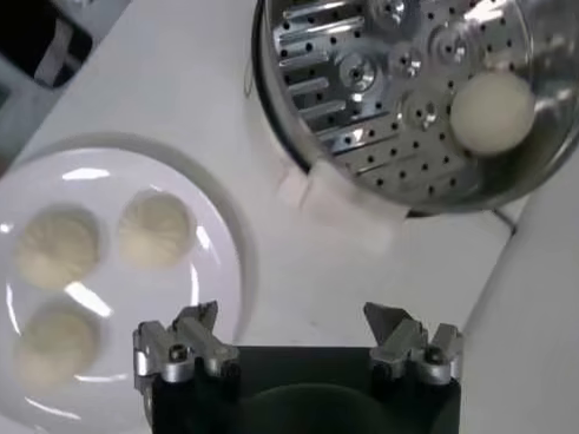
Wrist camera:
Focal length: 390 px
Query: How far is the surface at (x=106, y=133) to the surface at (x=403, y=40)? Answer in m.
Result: 0.345 m
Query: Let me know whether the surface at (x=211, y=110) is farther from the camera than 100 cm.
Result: no
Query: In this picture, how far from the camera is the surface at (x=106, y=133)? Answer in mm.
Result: 452 mm
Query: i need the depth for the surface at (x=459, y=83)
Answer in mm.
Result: 385 mm
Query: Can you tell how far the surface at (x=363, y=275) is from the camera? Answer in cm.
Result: 51.7 cm
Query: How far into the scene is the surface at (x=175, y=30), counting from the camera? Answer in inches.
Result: 18.7 in
